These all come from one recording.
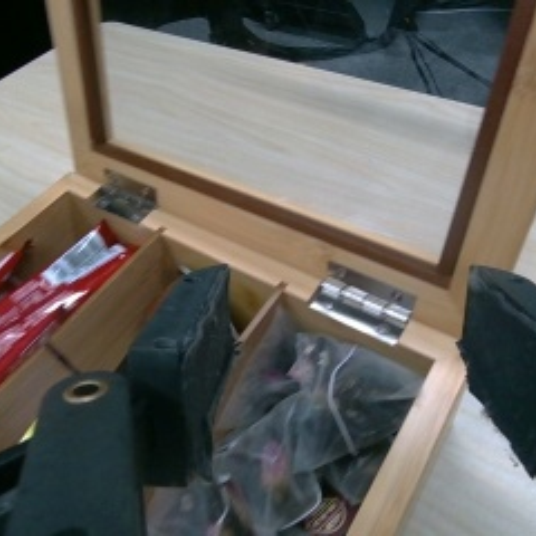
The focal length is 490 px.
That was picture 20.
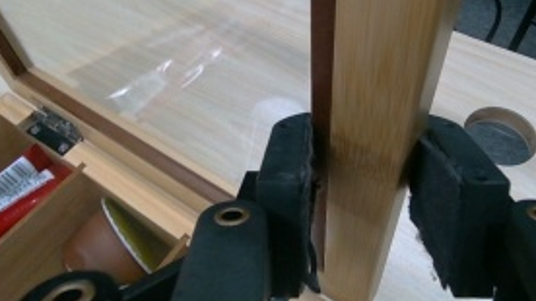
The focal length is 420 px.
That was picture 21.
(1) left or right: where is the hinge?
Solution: left
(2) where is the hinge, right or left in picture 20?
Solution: right
